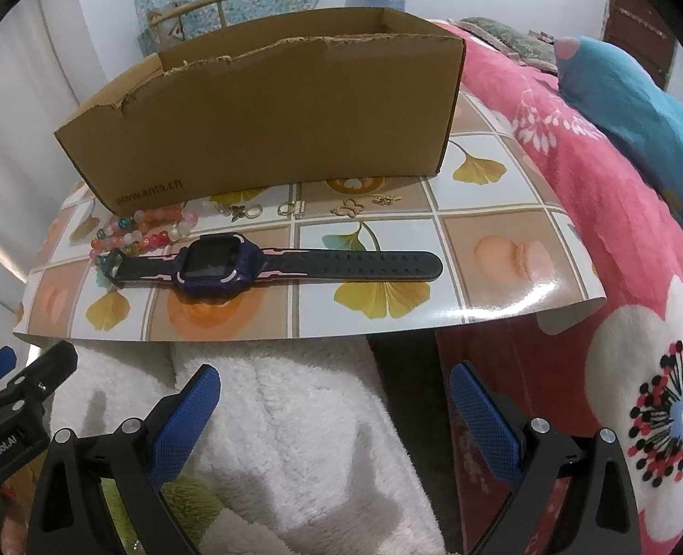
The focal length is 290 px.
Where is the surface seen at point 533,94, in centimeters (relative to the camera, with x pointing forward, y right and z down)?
(23.9, 24.1, -23.0)

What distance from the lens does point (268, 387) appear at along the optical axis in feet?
0.51

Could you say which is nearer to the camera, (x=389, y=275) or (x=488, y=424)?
(x=488, y=424)

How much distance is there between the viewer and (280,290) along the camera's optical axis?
0.15 meters

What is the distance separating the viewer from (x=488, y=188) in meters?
0.19

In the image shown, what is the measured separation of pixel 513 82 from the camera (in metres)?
0.26

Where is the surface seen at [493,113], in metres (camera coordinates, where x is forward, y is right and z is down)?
(0.282, 0.196, -0.211)

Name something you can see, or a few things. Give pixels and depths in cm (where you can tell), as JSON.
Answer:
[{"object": "pink floral blanket", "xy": [613, 260]}, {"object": "tiled mat", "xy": [497, 278], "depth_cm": 15.1}, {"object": "blue pillow", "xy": [627, 94]}, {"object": "open cardboard box", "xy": [266, 135], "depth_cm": 16.1}, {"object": "purple watch", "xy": [218, 267], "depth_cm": 15.0}]

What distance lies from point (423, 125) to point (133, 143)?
19.7 cm

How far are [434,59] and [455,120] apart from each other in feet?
0.46

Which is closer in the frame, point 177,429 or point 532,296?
point 177,429

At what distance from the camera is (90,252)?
167mm

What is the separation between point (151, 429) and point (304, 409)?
0.354ft

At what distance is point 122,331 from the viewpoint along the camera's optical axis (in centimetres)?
14.3

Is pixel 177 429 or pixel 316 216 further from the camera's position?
pixel 316 216

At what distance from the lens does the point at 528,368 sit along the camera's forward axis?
25.5 centimetres

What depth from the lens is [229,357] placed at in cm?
15.9

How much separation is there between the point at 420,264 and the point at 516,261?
66 millimetres
